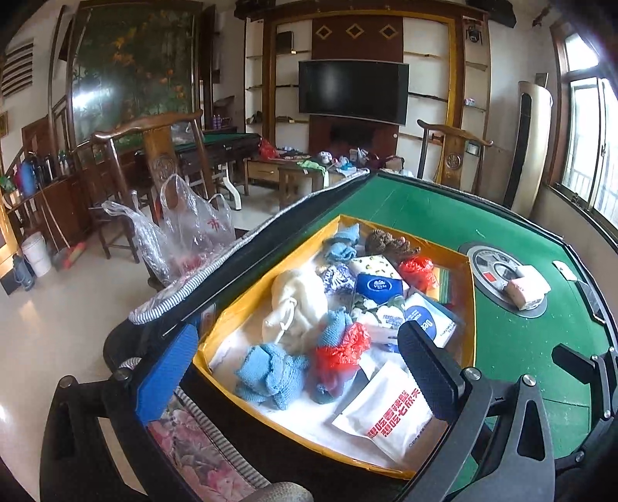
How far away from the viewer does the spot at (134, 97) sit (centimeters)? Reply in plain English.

The estimated depth of the spot at (134, 97) from the camera is 182.6 centimeters.

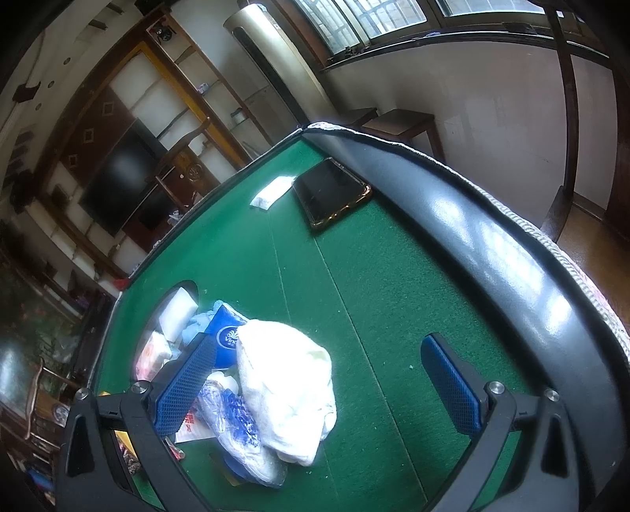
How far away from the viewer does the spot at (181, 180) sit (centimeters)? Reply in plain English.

The estimated depth of the spot at (181, 180) from the camera is 208.0 centimeters.

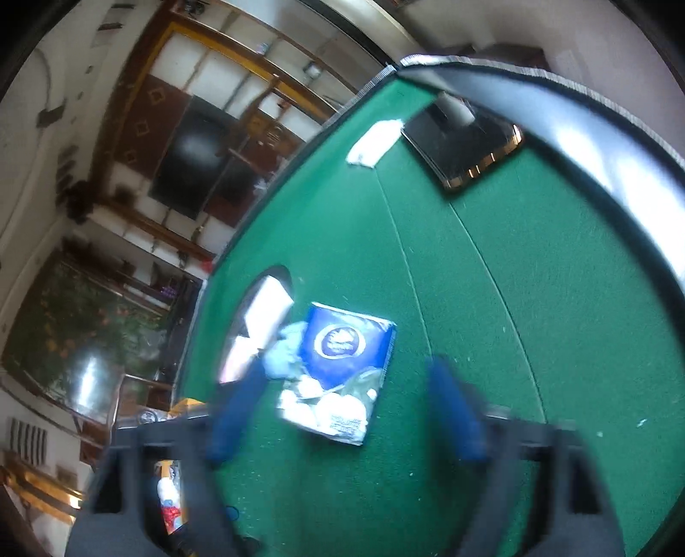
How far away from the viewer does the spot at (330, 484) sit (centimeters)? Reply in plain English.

The estimated depth of the spot at (330, 484) from the camera is 14.3 centimeters.

